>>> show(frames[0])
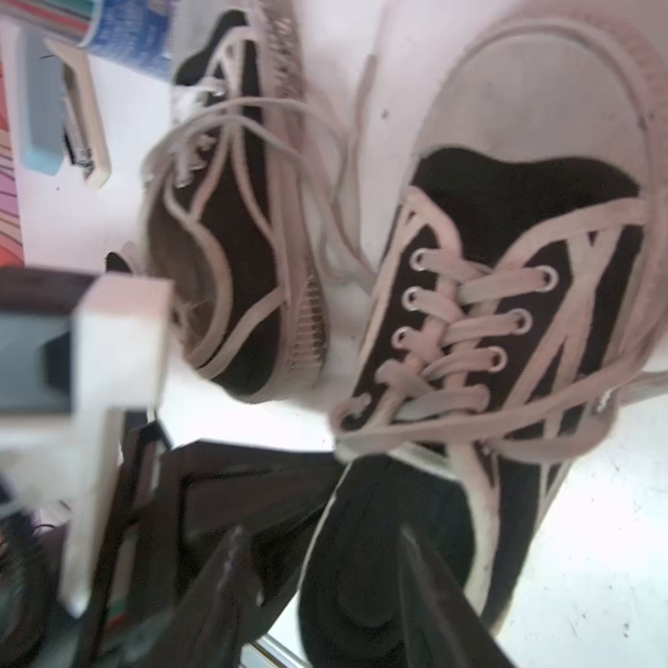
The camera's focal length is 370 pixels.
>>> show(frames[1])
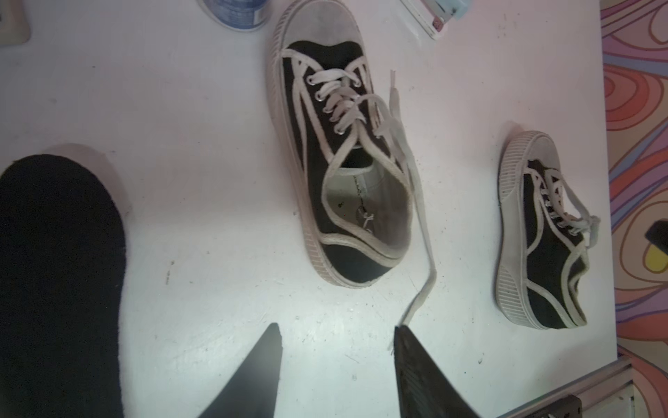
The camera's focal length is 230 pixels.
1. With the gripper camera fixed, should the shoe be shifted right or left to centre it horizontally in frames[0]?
right
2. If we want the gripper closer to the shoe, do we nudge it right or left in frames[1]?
right
